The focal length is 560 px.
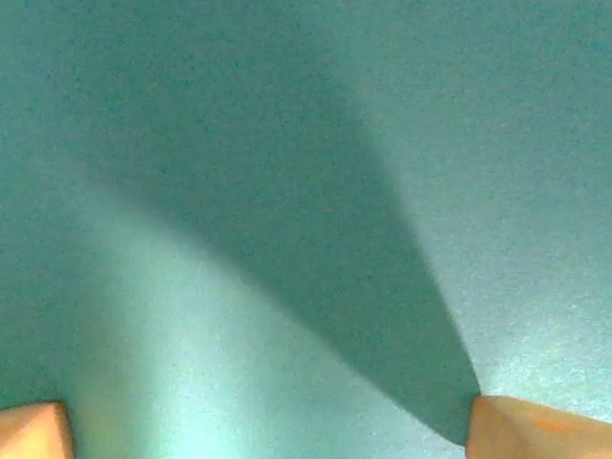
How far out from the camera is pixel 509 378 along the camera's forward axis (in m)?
0.09

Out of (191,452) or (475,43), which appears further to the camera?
(191,452)

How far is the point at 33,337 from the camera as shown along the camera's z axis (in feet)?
0.27

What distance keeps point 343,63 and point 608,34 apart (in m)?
0.03

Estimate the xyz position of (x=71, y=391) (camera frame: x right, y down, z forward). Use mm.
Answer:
(-37, 26, 86)

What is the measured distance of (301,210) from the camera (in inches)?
3.01

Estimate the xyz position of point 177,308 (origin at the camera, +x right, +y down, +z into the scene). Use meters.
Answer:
(-0.019, 0.012, 0.081)

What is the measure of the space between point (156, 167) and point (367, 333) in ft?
0.13

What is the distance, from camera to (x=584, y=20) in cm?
6.9

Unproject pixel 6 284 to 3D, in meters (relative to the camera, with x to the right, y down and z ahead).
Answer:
(-0.044, 0.008, 0.077)

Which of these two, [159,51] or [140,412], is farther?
[140,412]

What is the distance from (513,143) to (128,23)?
5.1cm

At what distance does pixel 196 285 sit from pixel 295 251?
0.050 ft

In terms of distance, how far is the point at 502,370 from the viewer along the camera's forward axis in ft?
0.30

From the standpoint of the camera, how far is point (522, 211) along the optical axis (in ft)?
0.26

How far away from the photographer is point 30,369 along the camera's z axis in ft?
0.27

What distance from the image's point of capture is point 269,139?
0.07 meters

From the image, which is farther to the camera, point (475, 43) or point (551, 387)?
point (551, 387)

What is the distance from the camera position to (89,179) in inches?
2.84

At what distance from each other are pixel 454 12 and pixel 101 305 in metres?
0.06

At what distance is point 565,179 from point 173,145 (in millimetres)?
53
